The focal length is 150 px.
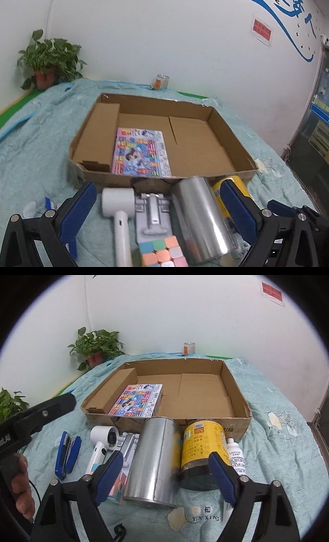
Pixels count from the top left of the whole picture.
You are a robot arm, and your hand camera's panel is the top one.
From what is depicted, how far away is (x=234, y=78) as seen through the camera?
1.105 meters

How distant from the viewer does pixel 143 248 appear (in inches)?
6.56

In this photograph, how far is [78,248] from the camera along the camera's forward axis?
163mm

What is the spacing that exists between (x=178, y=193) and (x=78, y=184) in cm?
20.7

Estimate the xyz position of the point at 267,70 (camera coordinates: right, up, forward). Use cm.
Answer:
(102.0, 62.3, 111.1)

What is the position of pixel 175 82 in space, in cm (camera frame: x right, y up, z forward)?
(8.2, 37.0, 104.0)

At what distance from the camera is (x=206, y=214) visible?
0.685ft

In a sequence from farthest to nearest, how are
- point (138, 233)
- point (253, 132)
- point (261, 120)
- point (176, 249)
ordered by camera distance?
point (261, 120) → point (253, 132) → point (138, 233) → point (176, 249)

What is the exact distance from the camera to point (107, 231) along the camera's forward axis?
210 mm

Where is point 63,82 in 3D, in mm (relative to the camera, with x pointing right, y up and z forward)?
(-655, 342, 771)

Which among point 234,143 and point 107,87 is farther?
point 107,87

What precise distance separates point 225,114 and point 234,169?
1.756 feet

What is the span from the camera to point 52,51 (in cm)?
56.8

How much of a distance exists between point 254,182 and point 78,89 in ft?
2.976

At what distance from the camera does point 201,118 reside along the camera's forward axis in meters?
0.626

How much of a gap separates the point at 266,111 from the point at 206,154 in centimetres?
141.1

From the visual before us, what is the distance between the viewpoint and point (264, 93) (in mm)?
1249

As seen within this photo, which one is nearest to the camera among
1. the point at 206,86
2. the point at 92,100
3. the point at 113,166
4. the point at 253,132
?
the point at 113,166

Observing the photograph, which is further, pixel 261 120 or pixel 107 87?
pixel 261 120

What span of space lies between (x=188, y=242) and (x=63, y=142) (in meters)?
0.406

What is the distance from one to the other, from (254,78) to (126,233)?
146.5cm

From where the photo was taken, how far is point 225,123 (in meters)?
0.506

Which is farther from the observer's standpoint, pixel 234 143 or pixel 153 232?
pixel 234 143
